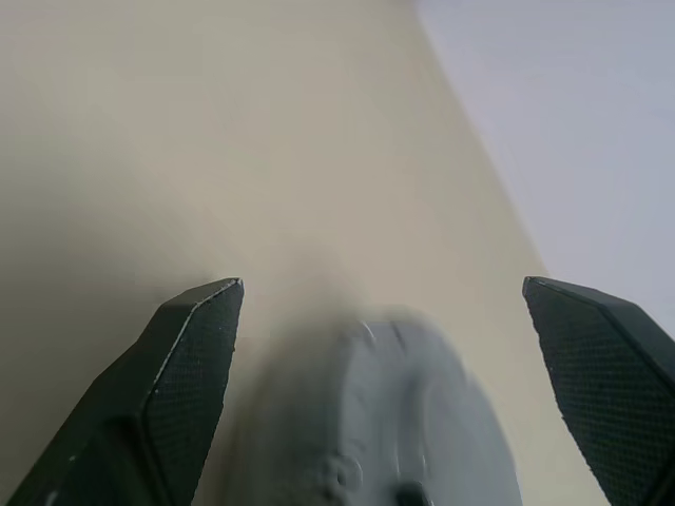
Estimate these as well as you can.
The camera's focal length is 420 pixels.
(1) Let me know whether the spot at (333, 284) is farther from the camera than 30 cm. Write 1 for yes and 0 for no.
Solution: 0
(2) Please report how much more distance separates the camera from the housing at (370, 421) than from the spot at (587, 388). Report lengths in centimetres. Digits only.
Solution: 3.0
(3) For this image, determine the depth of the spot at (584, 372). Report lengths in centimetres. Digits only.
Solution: 7.6
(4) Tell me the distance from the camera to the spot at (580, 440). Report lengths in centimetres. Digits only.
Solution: 7.9
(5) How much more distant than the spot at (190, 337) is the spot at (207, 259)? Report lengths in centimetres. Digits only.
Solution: 5.2
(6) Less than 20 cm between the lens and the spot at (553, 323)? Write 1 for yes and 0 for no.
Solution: 1
